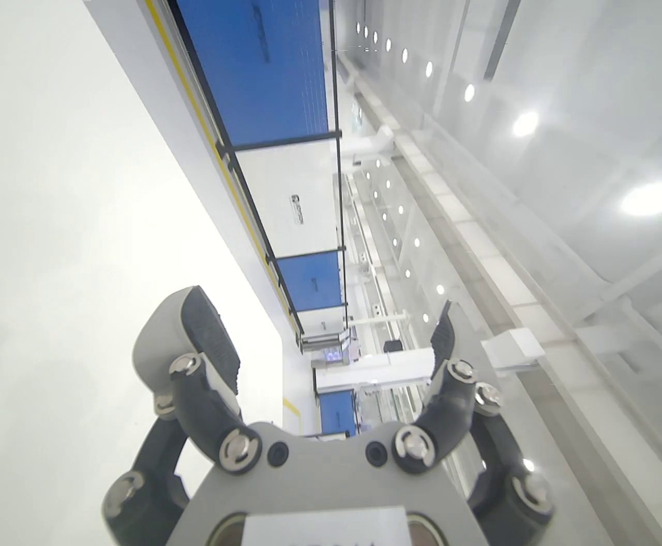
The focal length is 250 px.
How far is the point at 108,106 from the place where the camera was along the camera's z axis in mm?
269

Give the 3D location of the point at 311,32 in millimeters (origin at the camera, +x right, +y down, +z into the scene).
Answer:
(-115, -1767, 1579)

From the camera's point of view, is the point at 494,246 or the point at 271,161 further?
the point at 494,246

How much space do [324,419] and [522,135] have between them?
5660 mm

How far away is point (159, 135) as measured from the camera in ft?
1.187

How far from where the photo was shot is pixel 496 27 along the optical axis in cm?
313.1

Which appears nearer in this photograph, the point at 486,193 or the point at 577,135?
the point at 577,135

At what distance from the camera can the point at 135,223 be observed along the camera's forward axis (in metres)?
0.296

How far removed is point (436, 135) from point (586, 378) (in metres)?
4.801

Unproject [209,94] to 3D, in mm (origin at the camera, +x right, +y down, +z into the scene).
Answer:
(-921, -1510, 1799)

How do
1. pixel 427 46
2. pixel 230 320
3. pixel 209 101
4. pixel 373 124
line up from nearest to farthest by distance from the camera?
pixel 230 320, pixel 209 101, pixel 427 46, pixel 373 124

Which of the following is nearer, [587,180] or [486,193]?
[587,180]

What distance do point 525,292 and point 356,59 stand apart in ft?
26.952

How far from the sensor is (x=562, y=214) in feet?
9.399

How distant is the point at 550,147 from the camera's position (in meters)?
2.838

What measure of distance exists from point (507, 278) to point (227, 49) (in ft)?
14.087

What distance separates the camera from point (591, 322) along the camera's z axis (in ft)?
8.982

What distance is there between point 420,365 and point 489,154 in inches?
151.12

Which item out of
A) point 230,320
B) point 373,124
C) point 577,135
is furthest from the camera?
point 373,124

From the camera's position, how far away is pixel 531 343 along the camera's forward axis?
2.995 m

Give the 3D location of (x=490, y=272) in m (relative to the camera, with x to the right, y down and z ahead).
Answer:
(2.563, -0.236, 3.667)

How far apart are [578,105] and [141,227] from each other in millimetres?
4164

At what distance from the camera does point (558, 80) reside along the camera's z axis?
2.559m
